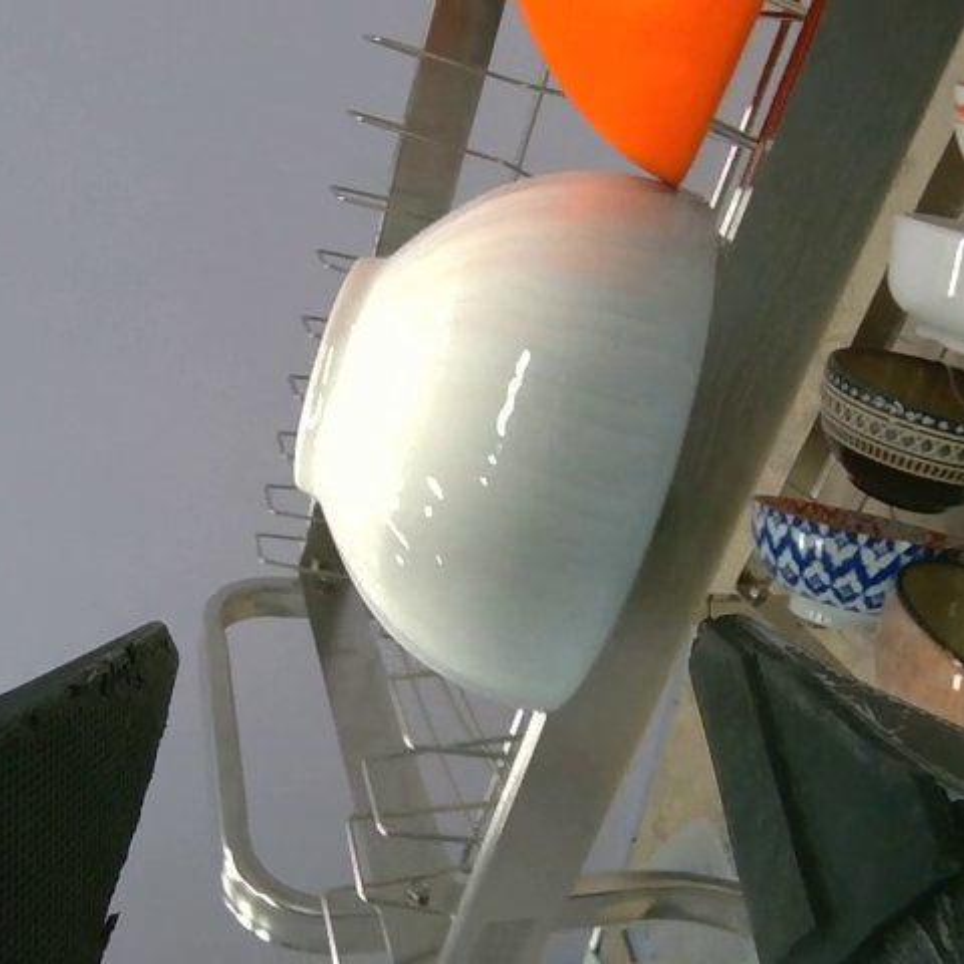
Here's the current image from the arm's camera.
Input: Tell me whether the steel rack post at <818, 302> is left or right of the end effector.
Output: right
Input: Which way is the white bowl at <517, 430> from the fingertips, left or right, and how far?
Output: 1.1cm right
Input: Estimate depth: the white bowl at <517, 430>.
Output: 14.5cm
